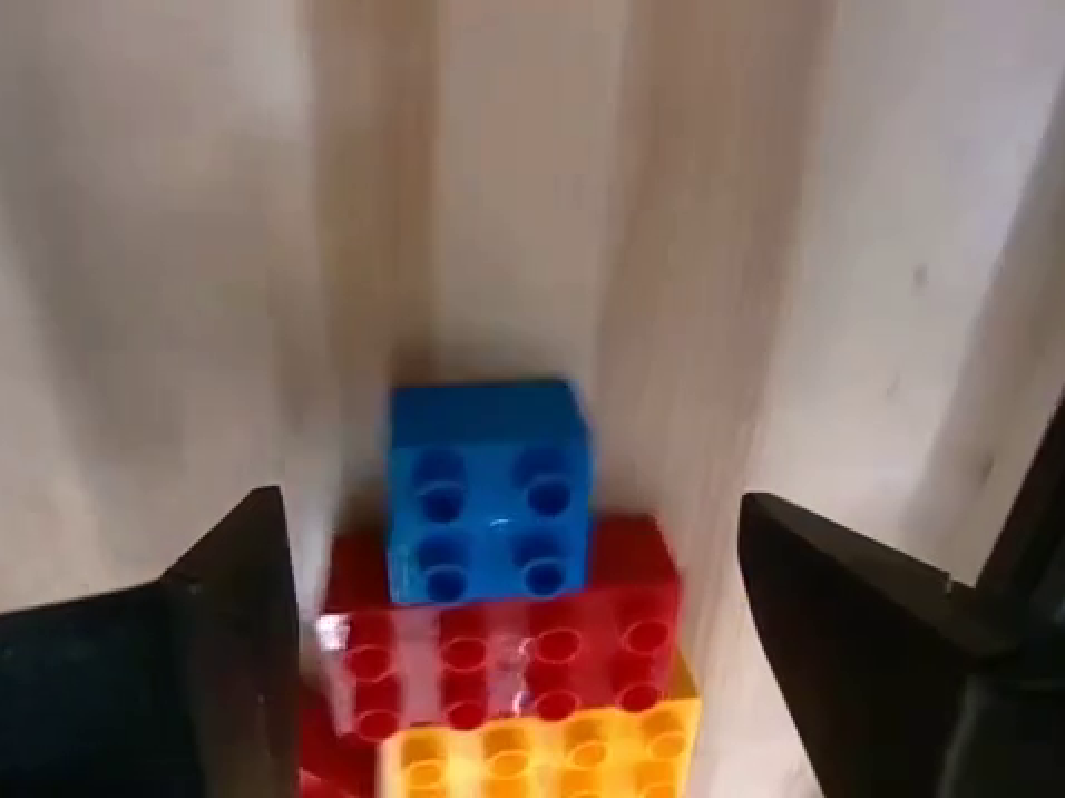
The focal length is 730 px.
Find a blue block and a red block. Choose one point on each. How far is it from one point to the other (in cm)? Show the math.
Blue block: at (489, 444), depth ≈ 10.8 cm
Red block: at (460, 665), depth ≈ 12.5 cm
Offset in the image plane ≈ 4.0 cm
Depth offset = 12.5 - 10.8 = 1.7 cm
Total distance = √(offset in the image plane² + depth offset²) = √(4.0² + 1.7²) = 4.3 cm
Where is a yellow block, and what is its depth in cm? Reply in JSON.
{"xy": [609, 754], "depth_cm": 14.3}
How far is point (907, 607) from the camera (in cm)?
6.8
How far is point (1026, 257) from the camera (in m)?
0.129
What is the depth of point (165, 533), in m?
0.128
